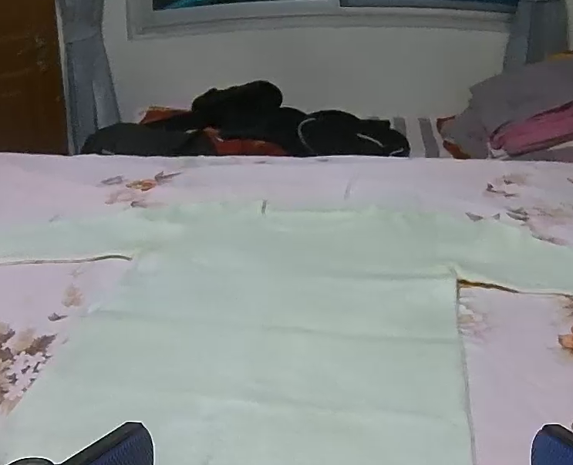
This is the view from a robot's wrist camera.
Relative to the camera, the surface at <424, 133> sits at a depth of 209.9cm.
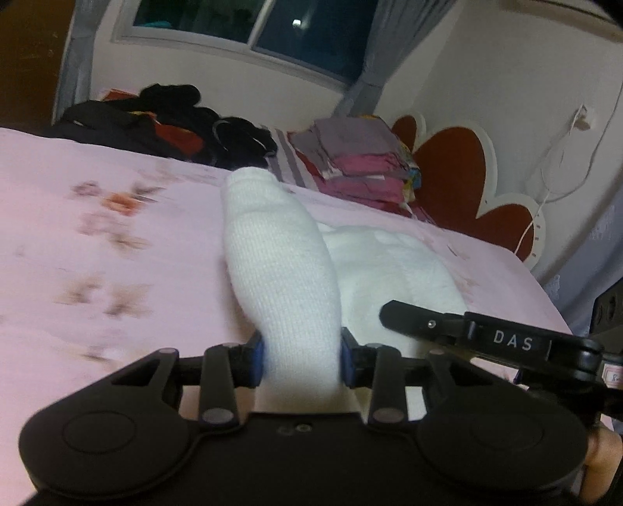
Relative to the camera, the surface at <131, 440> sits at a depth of 4.5cm.
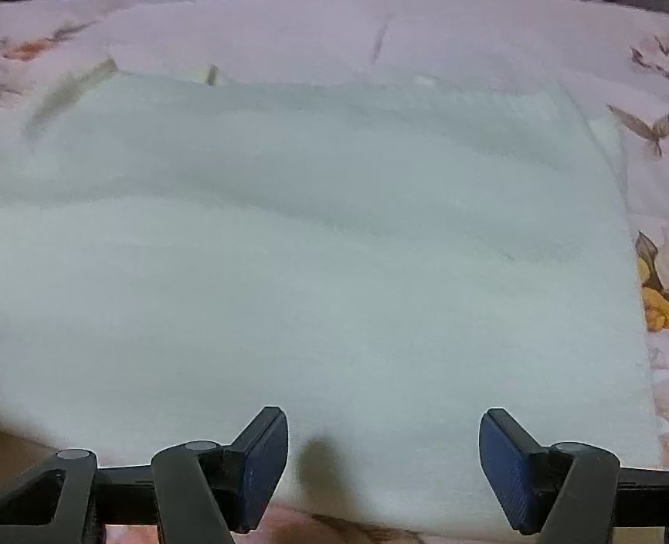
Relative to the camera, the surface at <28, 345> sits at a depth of 23.0cm.
